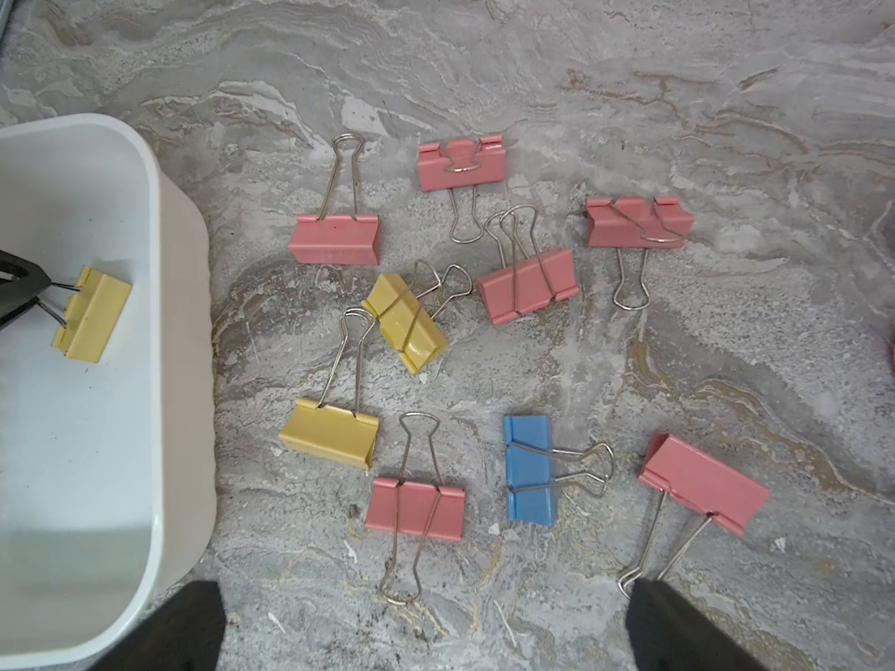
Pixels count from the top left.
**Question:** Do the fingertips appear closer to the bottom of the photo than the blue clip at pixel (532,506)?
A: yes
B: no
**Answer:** A

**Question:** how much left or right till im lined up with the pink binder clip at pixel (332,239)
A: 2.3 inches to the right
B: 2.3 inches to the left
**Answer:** B

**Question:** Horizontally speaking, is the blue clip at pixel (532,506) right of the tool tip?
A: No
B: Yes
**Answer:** B

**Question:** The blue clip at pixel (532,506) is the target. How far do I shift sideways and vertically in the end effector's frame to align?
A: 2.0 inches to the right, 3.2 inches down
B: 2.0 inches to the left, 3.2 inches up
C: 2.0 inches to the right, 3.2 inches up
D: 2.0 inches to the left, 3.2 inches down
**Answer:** A

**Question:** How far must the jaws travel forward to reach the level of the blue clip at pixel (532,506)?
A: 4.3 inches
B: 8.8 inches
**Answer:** A

